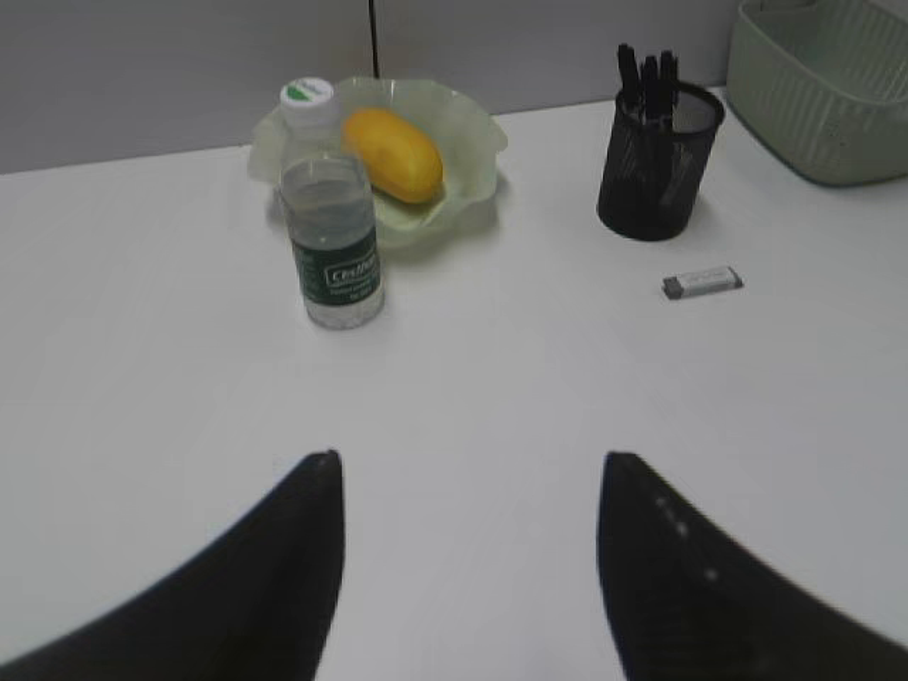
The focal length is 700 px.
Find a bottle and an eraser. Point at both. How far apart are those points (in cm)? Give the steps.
Bottle: pixel (327, 190), depth ≈ 43.5 cm
Eraser: pixel (714, 280), depth ≈ 53.2 cm
Difference in the image plane ≈ 28.2 cm
Depth difference = 53.2 - 43.5 = 9.7 cm
Straight-line distance = sqrt(difference in the image plane^2 + depth difference^2) = sqrt(28.2^2 + 9.7^2) = 29.8 cm
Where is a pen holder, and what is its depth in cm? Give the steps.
Position in the image: (657, 159)
Opposite edges: (609, 143), (700, 175)
Span in pixels = sqrt((700 - 609)^2 + (175 - 143)^2) = 96 px
True span ≈ 7.4 cm
Depth = focal length * true span / span in pixels = 700 * 7.4 / 96 = 54.0 cm
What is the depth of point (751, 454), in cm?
43.7
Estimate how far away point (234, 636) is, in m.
0.070
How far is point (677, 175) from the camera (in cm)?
53.3
